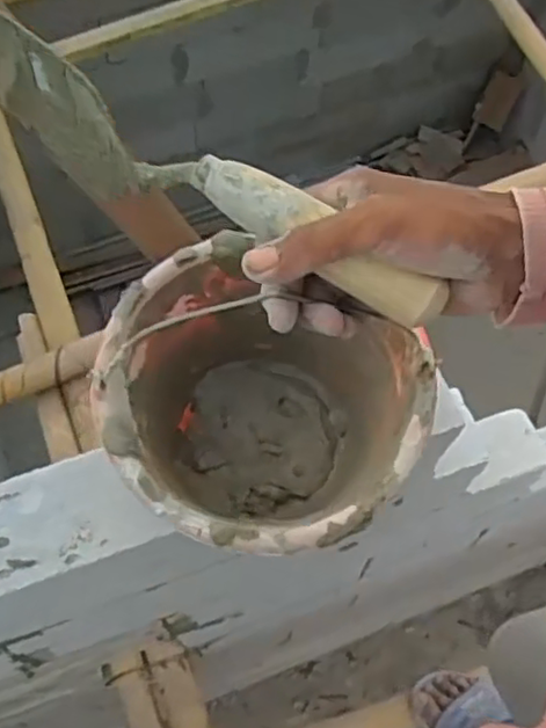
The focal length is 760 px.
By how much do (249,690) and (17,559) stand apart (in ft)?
7.184

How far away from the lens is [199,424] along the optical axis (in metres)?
0.697

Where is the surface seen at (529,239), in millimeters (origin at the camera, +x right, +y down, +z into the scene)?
(121, -59, 361)

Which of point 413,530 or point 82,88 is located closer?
point 82,88

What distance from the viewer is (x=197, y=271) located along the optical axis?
0.603 meters

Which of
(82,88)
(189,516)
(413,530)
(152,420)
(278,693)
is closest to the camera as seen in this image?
(82,88)

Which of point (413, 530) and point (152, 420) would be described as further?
point (413, 530)

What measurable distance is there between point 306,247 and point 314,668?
2.555 m

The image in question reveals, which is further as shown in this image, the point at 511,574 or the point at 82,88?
the point at 511,574

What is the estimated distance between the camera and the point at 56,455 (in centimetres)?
149.9

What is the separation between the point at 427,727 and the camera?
3.774 ft

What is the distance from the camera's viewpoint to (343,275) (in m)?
0.378

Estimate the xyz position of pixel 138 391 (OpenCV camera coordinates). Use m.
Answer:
(-0.117, 0.024, 0.657)

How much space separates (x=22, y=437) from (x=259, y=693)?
1.200m

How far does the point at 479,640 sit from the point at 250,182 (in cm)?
267.0

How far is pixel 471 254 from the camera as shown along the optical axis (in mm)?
361

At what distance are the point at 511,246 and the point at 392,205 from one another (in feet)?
0.204

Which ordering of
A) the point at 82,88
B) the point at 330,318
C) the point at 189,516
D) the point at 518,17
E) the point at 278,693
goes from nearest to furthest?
the point at 82,88 → the point at 330,318 → the point at 189,516 → the point at 518,17 → the point at 278,693

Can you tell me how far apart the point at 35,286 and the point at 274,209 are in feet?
4.361

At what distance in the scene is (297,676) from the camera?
2.657m

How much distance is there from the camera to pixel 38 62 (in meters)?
0.372

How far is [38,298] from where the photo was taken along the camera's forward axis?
1.592 metres

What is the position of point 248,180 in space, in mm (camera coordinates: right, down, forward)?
(-12, -93, 381)
